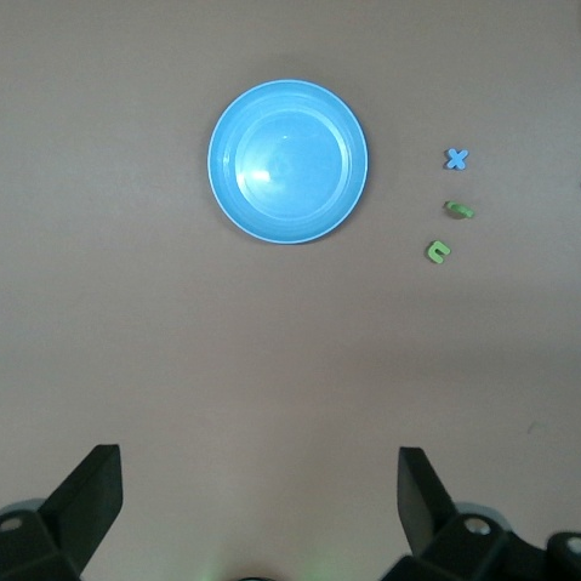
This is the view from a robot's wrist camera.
teleop here, will the blue plate fit between the pads at 0.26 meters open? True or false?
True
